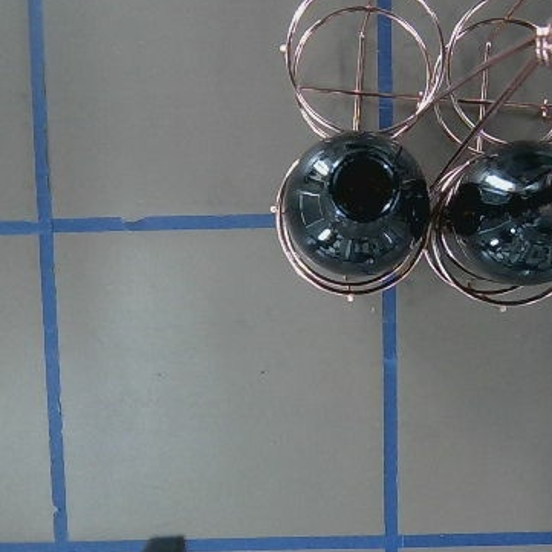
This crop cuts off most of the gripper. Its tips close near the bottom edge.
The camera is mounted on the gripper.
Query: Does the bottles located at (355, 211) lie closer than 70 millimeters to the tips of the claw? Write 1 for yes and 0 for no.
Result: 0
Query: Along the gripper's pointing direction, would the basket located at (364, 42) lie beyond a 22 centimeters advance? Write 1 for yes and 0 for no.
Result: 1
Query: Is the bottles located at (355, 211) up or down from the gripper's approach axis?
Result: up
